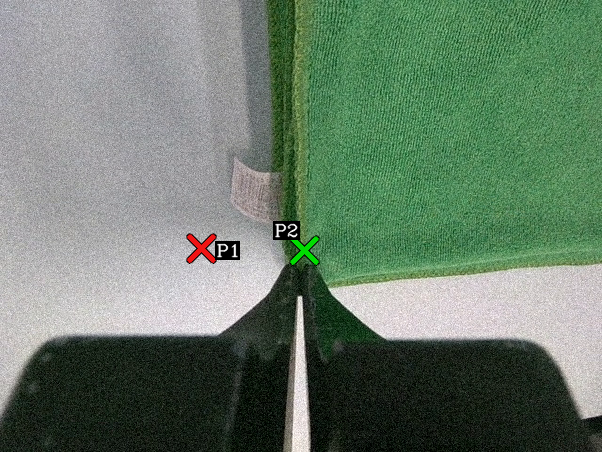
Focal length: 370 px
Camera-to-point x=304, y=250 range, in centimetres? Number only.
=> 16.2
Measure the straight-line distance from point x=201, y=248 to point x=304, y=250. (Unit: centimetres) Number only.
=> 4.6
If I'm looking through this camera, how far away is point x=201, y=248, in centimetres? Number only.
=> 16.6
